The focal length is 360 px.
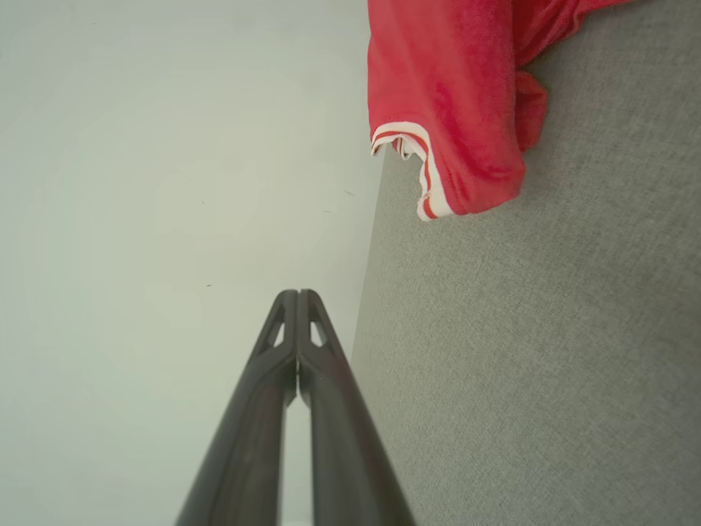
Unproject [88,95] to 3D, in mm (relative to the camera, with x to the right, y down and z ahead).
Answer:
(-357, -231, 447)

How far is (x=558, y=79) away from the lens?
0.16 meters

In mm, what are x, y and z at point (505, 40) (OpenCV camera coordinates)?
(57, -81, 135)

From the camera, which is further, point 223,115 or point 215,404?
point 215,404

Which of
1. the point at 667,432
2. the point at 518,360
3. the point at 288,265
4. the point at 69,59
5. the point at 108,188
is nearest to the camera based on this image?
the point at 667,432

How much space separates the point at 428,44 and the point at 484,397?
18.3cm

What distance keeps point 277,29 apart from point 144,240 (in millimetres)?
377

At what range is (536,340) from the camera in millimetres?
176

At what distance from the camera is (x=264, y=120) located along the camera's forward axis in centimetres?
51.1

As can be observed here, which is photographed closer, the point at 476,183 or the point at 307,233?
the point at 476,183

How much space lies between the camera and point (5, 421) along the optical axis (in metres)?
0.66

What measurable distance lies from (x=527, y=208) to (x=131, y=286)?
2.034 feet

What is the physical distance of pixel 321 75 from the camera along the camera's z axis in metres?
0.49

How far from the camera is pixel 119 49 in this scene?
0.43 metres

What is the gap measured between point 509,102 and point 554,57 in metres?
0.05

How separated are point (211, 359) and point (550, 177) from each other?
26.75 inches

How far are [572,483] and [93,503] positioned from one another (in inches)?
43.83

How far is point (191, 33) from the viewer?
0.44 m

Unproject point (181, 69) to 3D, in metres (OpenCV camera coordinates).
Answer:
(-0.228, -0.263, 0.461)

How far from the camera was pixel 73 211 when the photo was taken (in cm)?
51.0

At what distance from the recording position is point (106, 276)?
56.8cm

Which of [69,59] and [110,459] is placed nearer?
[69,59]

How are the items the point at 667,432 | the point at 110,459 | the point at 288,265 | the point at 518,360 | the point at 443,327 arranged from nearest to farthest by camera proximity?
the point at 667,432
the point at 518,360
the point at 443,327
the point at 288,265
the point at 110,459
